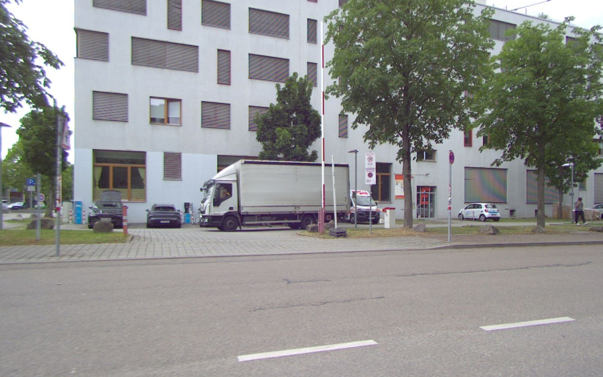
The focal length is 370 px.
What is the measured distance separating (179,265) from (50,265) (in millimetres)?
2430

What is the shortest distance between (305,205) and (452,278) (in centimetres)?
1321

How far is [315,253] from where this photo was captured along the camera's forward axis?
9.68 meters

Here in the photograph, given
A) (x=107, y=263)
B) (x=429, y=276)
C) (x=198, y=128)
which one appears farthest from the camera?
(x=198, y=128)

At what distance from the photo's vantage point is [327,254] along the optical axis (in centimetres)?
958

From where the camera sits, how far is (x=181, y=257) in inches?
337

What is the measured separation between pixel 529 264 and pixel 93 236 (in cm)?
1172

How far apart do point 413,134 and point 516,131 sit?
21.2 feet

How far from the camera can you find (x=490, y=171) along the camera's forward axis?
38.8 meters

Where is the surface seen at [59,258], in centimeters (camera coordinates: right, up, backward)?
(-531, -147, -804)

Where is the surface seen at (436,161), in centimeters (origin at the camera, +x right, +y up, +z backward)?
(1286, 247, -3617)

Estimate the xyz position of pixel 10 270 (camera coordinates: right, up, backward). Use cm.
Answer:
(-532, -144, -667)

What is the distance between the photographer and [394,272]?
7387 millimetres

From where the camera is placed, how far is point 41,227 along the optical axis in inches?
492

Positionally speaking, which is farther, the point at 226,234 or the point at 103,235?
the point at 226,234

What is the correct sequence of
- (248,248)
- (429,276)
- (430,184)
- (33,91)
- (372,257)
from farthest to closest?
(430,184) → (33,91) → (248,248) → (372,257) → (429,276)

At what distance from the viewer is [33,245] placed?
9333mm

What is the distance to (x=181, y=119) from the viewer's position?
89.9ft

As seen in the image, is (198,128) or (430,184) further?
(430,184)

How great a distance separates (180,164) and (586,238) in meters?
23.7

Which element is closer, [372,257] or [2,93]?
[372,257]

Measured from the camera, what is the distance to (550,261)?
9.10 m

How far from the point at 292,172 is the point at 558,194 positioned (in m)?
31.0
